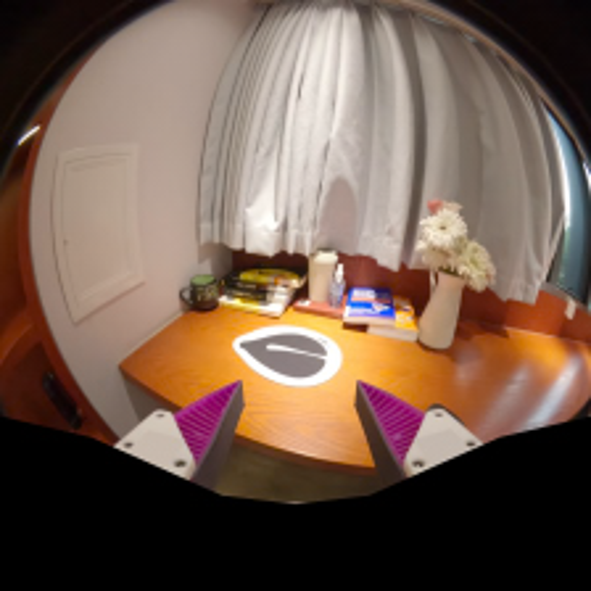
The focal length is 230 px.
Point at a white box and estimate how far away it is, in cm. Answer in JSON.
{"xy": [323, 278], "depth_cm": 69.9}
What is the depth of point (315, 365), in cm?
50.2
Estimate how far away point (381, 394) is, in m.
0.126
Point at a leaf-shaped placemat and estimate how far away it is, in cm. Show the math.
Location: (283, 352)
Edge pixels: (235, 350), (340, 362)
Size in the image = sqrt((340 - 235)^2 + (362 - 350)^2) = 106 px
Physical size ≈ 25.1 cm
Distance from the camera = focal length * physical size / size in the image = 230 * 25.1 / 106 = 54.5 cm
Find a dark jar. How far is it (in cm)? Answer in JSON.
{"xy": [201, 288], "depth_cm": 64.6}
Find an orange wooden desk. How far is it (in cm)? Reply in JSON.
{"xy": [397, 375], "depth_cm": 47.3}
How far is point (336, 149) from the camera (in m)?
0.505
